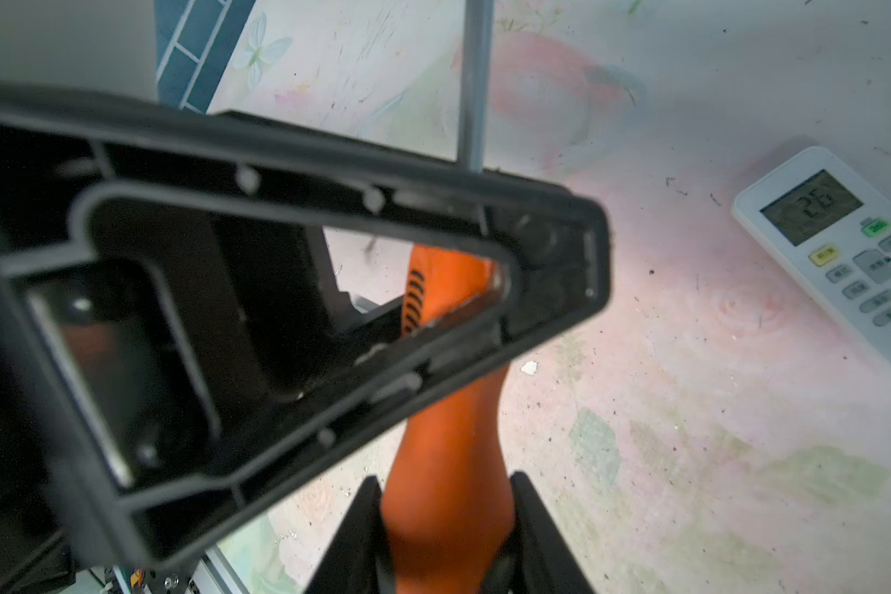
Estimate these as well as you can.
[request] What planar nudge makes the fingers point straight at the remote @ (858, 269)?
[reply] right 23.1 centimetres, then up 0.4 centimetres
[request] How deep is the remote @ (858, 269) relative to the fingertips, in the gripper's pointing direction?
[reply] 11.9 centimetres
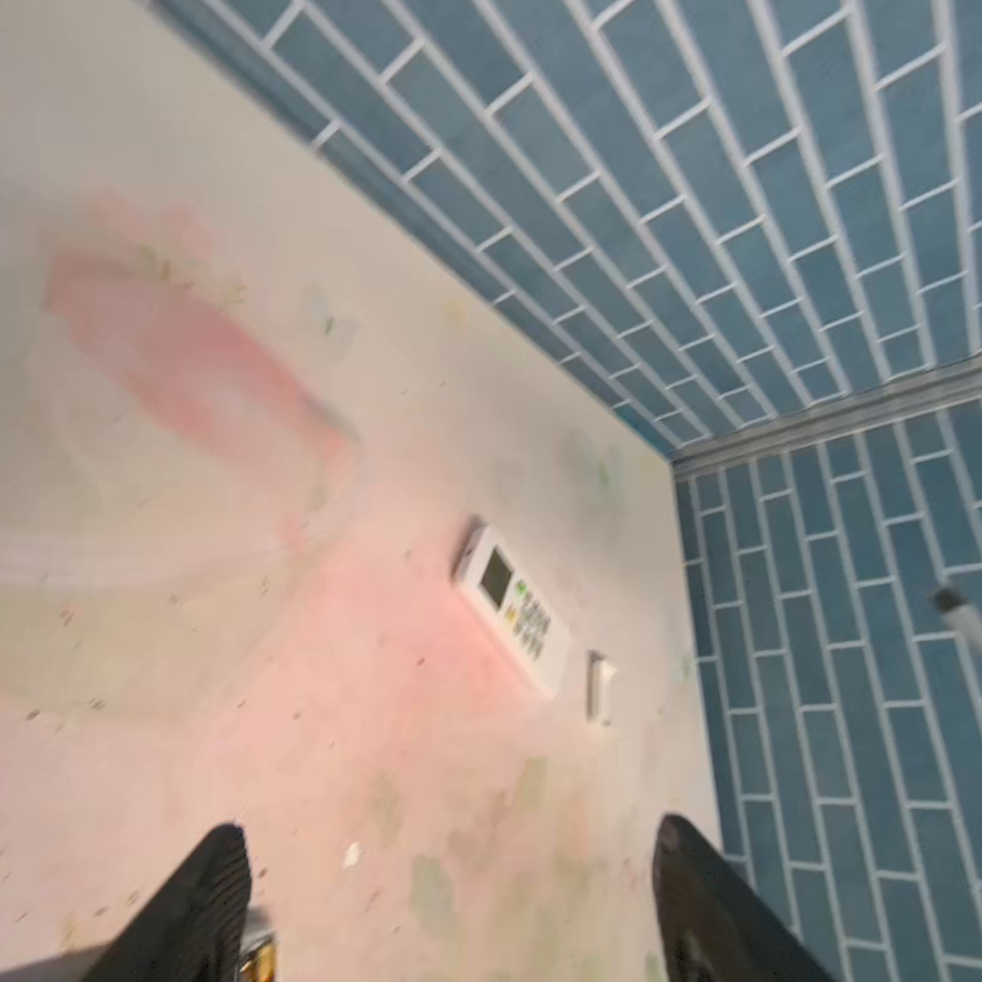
[request] How deep is the white button-faced remote relative to the fingertips, in the gripper's pointing direction?
[reply] 30.1 centimetres
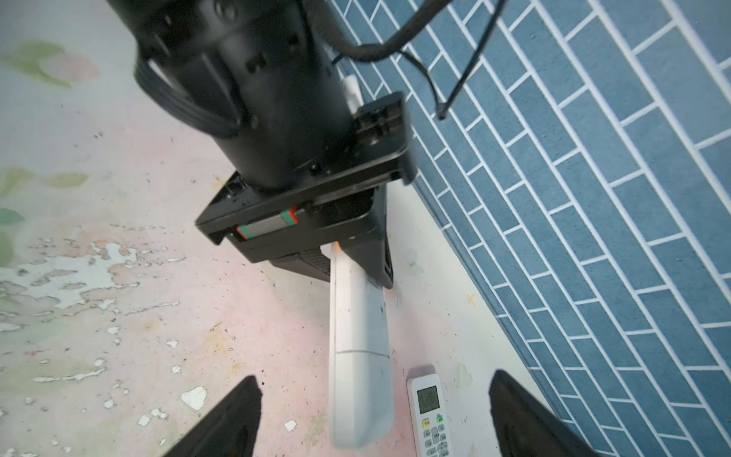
[request] How deep is the long white plastic remote control @ (358, 347) relative to the fingertips, in the gripper's pointing direction?
[reply] 2.7 centimetres
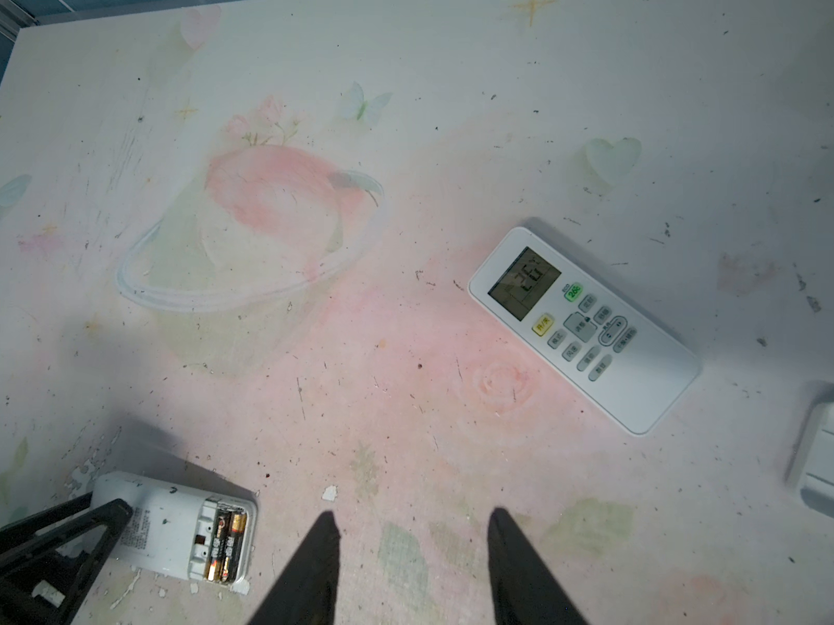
[request] How deep is the white remote control @ (170, 530) relative to the fingertips, in the gripper's pointing direction?
[reply] 11.1 centimetres
